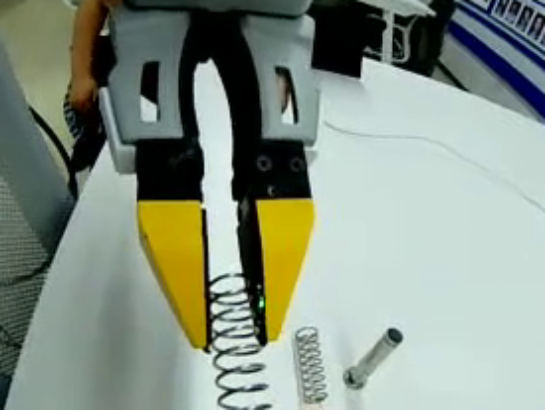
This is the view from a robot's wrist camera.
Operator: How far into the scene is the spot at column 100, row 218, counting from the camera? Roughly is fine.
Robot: 31 cm
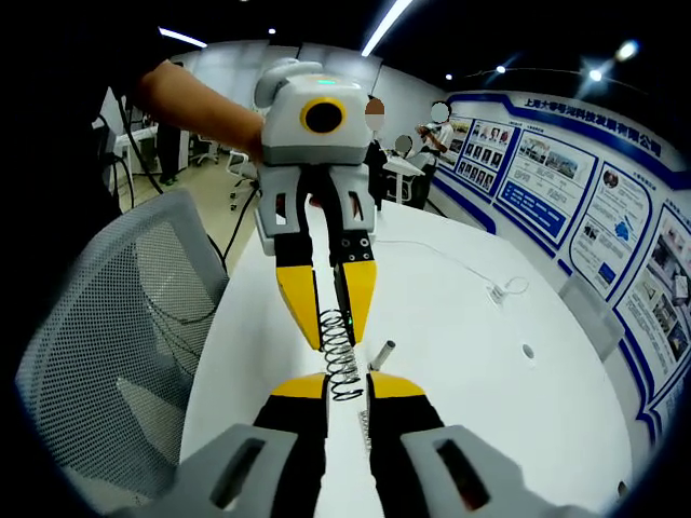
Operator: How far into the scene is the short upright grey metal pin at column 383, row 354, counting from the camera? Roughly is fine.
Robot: 25 cm
